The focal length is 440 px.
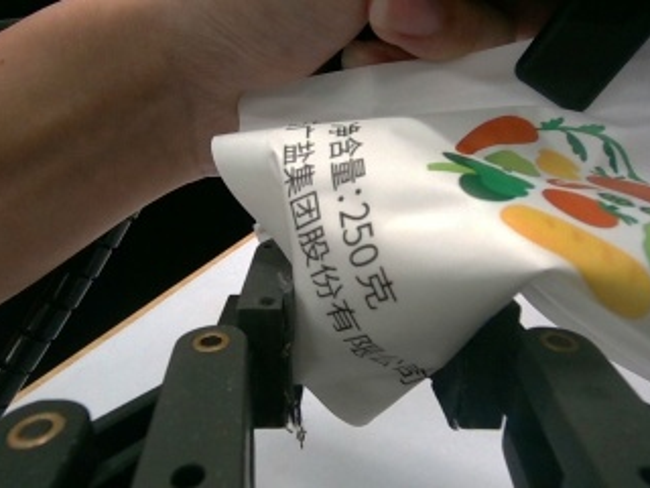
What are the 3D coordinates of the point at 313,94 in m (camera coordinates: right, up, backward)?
(-0.004, 0.047, -0.139)

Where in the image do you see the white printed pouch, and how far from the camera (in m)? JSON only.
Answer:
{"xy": [460, 234], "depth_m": 0.073}

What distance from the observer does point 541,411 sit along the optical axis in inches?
2.41

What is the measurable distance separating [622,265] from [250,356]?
0.062 m

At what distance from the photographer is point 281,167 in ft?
0.268

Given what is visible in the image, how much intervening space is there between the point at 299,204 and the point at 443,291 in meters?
0.029

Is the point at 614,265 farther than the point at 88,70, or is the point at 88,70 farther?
the point at 88,70

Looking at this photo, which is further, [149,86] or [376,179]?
[149,86]

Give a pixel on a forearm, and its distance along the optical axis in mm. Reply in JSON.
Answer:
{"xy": [63, 173], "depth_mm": 138}

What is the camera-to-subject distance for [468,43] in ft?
0.429

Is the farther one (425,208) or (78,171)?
(78,171)

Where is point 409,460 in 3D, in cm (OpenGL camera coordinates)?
(4.2, -10.7, -21.9)

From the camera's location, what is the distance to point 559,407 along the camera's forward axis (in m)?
0.057

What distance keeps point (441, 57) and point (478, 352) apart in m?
0.093

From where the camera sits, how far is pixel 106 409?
31.2 cm

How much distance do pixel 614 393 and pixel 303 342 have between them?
5.0 cm

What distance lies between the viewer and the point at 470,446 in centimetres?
21.8

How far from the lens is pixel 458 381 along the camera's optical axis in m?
0.082

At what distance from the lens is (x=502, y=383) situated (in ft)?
0.257
